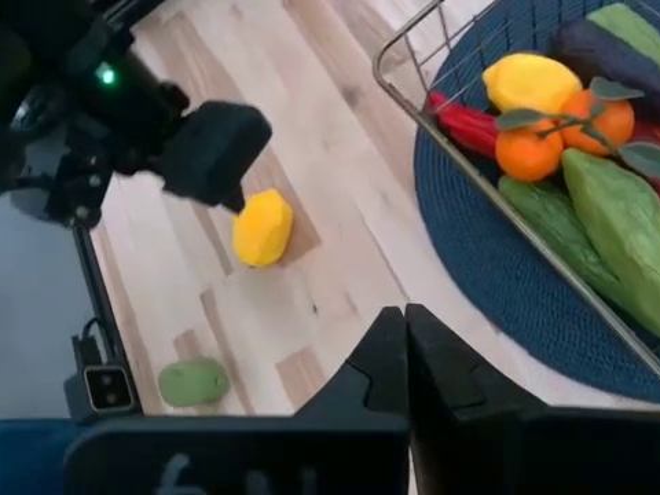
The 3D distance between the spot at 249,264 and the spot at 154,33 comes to 0.364 metres.
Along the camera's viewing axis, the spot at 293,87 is 0.473 metres out.
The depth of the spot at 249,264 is 0.409 metres.
